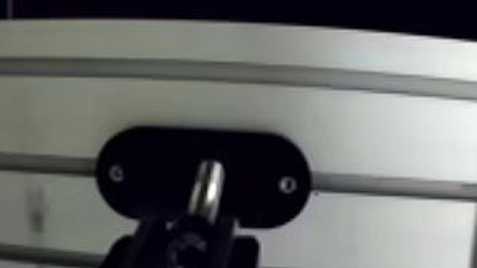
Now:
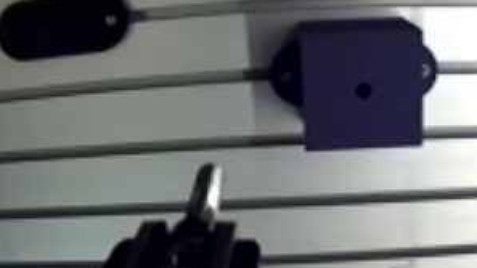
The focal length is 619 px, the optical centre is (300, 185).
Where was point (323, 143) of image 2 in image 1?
out of view
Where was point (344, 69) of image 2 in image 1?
out of view
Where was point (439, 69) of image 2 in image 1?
out of view
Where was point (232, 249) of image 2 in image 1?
on the gripper
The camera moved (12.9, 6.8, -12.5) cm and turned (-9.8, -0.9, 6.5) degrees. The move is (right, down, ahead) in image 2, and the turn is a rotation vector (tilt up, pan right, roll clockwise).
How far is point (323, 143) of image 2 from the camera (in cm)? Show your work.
In image 1: out of view, so can't triangulate
Estimated depth ≈ 38.3 cm
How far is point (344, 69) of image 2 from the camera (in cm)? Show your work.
In image 1: out of view, so can't triangulate
Estimated depth ≈ 36.7 cm
